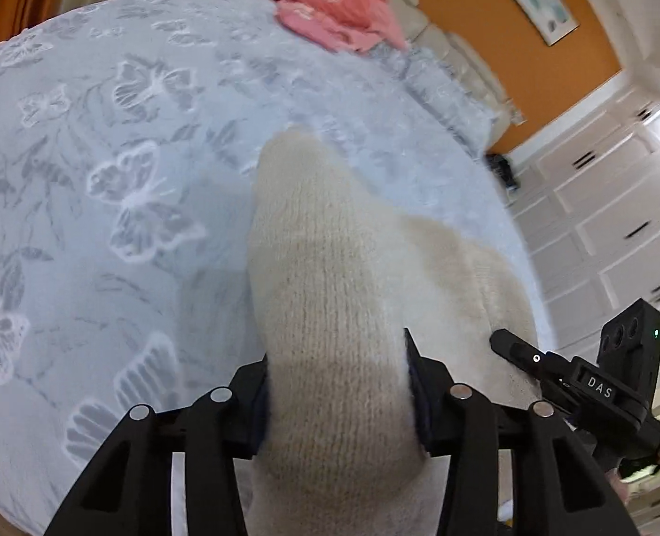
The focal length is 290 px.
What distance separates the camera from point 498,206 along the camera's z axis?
1183 millimetres

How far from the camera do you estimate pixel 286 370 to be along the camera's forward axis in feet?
0.266

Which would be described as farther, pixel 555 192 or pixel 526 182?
pixel 526 182

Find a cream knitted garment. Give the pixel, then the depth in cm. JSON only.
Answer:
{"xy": [331, 315], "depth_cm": 8.8}

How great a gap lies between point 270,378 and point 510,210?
99.30 inches

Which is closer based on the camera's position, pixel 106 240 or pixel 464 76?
pixel 106 240

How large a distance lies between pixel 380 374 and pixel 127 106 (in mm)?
332

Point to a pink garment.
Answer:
(336, 10)

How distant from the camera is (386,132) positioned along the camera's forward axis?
63.1 centimetres

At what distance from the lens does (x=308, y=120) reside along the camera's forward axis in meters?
0.421

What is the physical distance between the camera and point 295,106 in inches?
16.46

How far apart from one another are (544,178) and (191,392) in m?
2.588

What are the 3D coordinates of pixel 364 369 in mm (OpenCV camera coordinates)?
(10, 29, 78)

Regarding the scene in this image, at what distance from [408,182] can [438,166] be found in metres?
0.321

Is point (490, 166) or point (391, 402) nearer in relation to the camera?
point (391, 402)

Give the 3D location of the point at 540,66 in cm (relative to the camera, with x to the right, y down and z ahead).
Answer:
(156.2, -151.2, 131.6)

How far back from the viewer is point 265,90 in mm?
389

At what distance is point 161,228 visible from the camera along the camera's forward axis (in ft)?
0.648

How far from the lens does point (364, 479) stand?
0.063m
